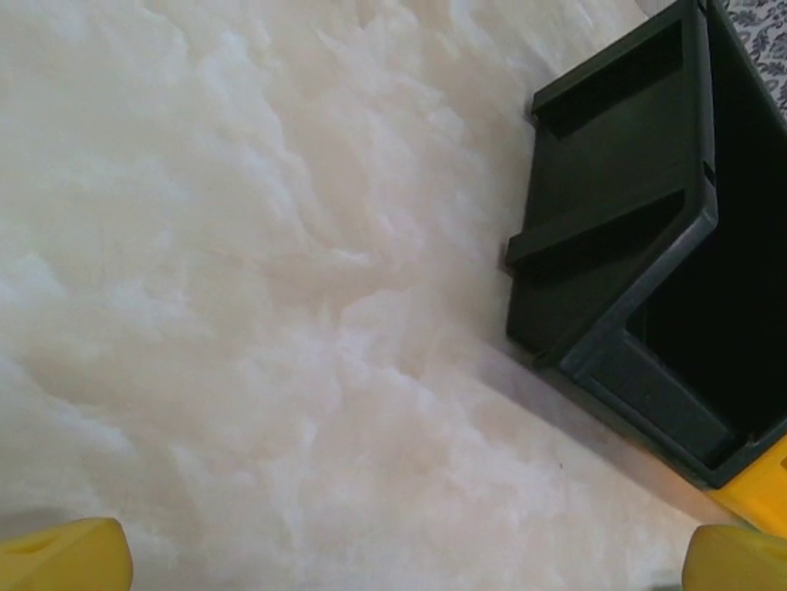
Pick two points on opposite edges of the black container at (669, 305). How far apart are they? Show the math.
True size ≈ 17.5 cm
Edges: (557, 82), (784, 431)
Size in pixels = √((784 − 557)² + (431 − 82)²) = 416 px
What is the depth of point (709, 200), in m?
0.159
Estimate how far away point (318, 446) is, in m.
0.148
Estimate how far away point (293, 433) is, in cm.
14.4
